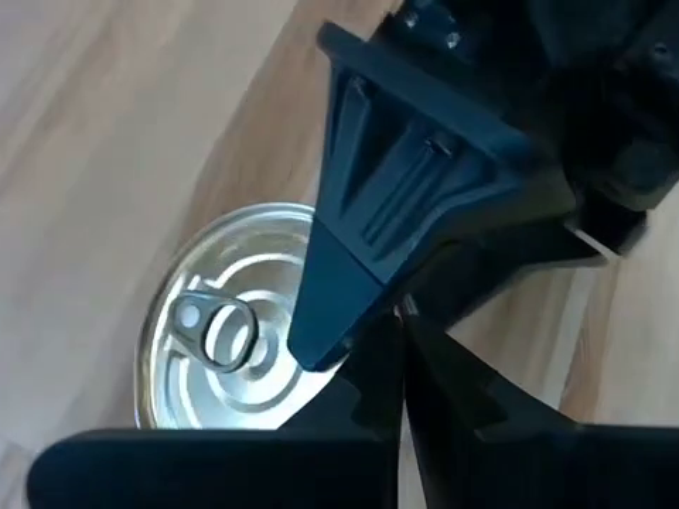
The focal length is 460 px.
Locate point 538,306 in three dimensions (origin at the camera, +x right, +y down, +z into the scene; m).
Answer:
(0.085, 0.022, 0.190)

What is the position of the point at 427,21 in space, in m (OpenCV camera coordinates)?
(0.015, -0.039, 0.077)

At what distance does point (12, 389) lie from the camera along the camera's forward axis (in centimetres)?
16.9

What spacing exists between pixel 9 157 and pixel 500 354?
21.4 cm

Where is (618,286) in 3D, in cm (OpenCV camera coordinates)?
(12.4, 1.4, 19.5)

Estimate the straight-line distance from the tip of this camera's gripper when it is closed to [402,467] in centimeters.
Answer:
8.7

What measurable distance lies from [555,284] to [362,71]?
150 millimetres

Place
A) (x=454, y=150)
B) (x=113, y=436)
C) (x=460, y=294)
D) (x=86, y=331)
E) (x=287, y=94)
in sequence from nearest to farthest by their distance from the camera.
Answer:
(x=113, y=436), (x=454, y=150), (x=460, y=294), (x=86, y=331), (x=287, y=94)

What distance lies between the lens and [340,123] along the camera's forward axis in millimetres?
101

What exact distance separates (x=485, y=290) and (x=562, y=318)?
0.071 meters

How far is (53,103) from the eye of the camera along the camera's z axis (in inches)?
7.74

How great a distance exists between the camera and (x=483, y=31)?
0.074 metres

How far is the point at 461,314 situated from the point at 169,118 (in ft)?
0.480

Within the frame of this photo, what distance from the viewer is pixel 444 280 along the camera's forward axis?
0.146 metres

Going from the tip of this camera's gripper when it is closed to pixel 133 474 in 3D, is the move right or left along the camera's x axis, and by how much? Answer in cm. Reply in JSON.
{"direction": "left", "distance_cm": 3.2}

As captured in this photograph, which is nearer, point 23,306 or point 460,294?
point 460,294

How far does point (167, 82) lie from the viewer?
0.667 feet

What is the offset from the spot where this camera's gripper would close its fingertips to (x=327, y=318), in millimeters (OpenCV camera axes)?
(-19, -5, 1)

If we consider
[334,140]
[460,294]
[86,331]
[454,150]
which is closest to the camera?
[454,150]

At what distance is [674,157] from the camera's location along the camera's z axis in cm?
9.6

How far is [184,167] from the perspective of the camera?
19.4cm

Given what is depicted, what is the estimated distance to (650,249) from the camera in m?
0.200

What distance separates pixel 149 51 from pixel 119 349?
5.09 inches

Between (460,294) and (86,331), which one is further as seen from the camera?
(86,331)

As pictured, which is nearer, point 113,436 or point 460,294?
point 113,436

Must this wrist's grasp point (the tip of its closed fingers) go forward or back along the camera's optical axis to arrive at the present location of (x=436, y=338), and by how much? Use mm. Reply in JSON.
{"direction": "back", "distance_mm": 19}

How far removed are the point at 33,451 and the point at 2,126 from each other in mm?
128
